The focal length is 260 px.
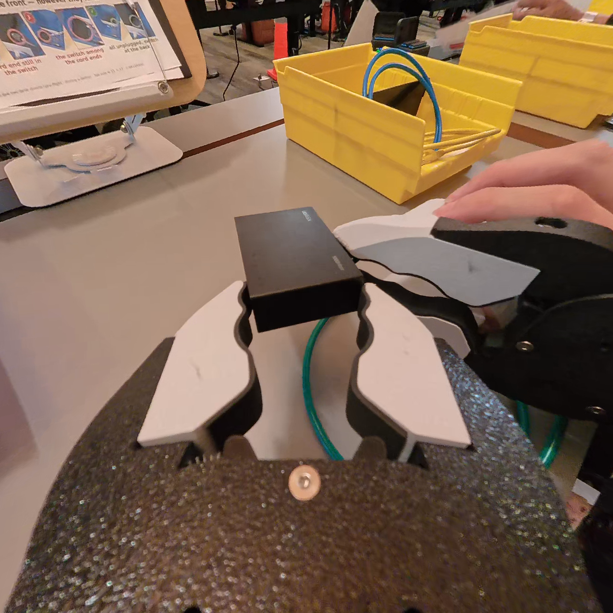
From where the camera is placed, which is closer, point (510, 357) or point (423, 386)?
point (423, 386)

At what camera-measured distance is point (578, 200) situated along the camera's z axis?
99 millimetres

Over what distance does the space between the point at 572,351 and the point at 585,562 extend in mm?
149

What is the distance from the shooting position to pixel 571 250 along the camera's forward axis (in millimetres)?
86

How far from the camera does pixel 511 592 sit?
0.037m

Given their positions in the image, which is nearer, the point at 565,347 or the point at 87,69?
the point at 565,347

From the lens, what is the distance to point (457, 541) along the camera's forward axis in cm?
4.2

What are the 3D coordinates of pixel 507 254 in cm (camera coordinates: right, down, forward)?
(7.6, -2.0, 9.8)

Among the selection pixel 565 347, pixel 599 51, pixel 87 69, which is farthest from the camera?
pixel 599 51

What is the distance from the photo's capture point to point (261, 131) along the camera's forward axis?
48.4cm

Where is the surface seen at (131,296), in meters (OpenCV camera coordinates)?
(-0.176, -0.010, 0.260)

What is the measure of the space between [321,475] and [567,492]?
22.6 cm

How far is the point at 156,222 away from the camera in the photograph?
0.329 meters

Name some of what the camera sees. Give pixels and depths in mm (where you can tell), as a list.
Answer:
- blue cable (400, 66)
- yellow bin (348, 132): 350 mm
- stand (93, 159): 392 mm
- grey table (116, 282): 271 mm
- black switch (291, 258): 130 mm

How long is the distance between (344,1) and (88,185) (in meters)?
5.152

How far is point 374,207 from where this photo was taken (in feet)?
1.154

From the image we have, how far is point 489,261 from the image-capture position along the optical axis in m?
0.102

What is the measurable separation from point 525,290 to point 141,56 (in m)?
0.443
